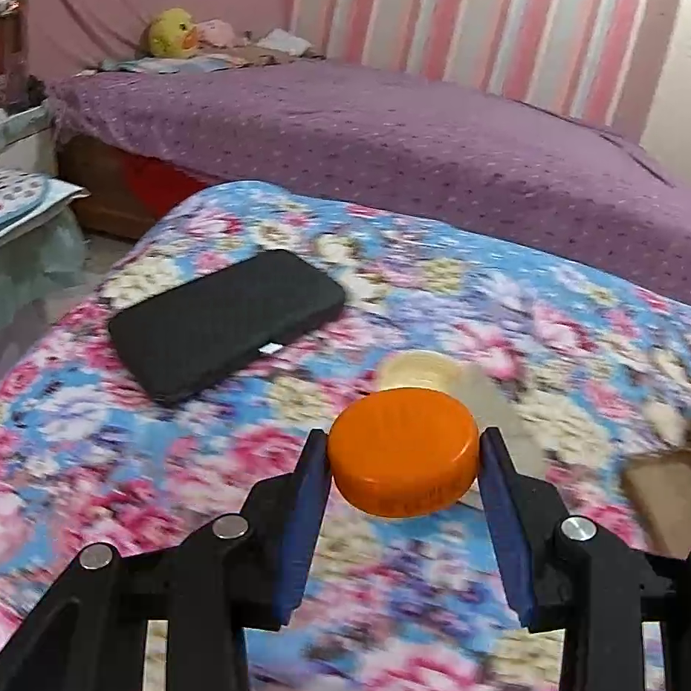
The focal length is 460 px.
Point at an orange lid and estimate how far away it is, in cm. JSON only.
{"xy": [400, 448], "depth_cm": 11.0}
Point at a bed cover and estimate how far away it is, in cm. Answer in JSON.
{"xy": [470, 160], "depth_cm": 92.0}
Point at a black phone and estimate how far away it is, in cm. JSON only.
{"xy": [194, 334], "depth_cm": 24.8}
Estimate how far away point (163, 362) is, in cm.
22.6
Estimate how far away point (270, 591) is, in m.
0.062
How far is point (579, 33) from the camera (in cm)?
222.1
